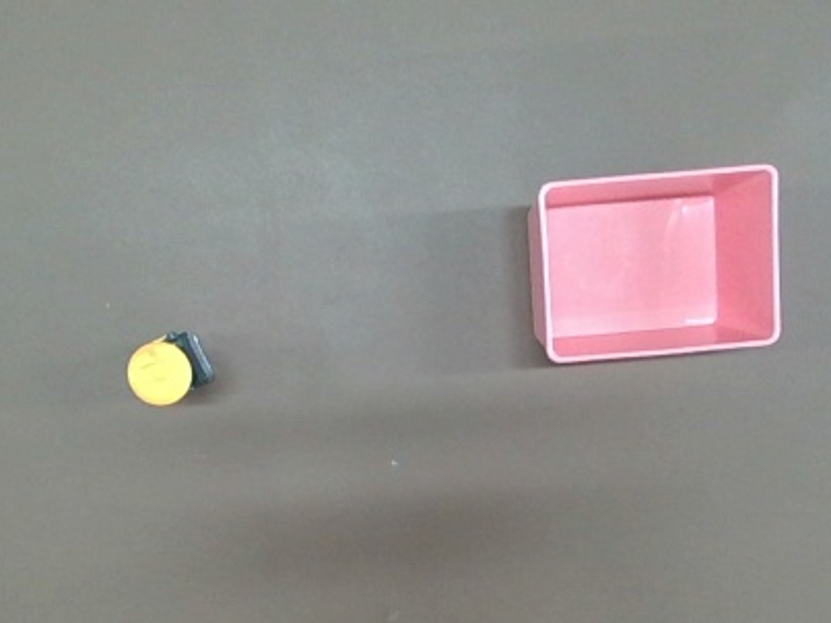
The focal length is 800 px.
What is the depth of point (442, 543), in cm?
58.1
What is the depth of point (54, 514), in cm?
57.9
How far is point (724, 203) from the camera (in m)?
0.535
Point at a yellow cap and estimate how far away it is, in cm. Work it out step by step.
Position in the image: (159, 374)
Endpoints: (138, 396), (183, 350)
Apparent span = √((183 - 138)² + (396 - 350)²) = 64 px
Real span ≈ 3.9 cm
Depth = focal length · real span / apparent span = 800 · 3.9 / 64 = 48.8 cm
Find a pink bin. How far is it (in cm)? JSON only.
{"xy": [654, 263], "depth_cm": 55.2}
